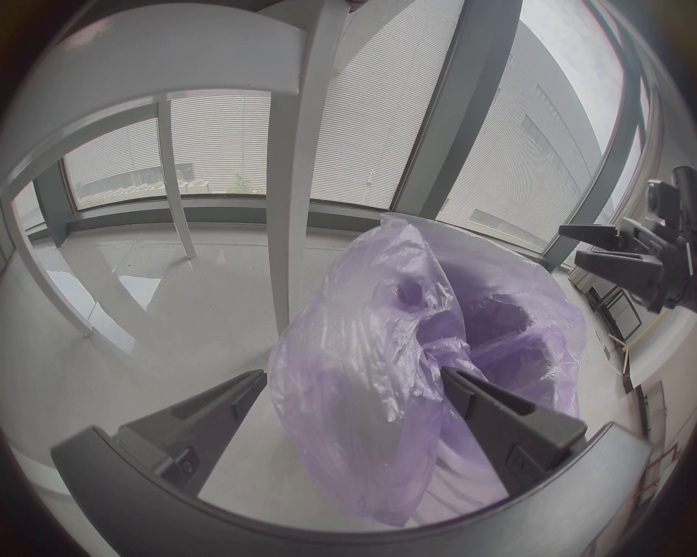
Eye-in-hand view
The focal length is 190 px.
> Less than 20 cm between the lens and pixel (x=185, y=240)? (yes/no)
no
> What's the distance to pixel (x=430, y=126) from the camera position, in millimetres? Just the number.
431
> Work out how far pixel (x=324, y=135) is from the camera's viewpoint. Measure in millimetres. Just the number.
463
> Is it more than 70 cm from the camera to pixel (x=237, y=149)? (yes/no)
no
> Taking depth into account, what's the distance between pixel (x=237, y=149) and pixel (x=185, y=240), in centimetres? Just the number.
30.7
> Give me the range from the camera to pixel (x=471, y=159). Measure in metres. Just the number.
0.538
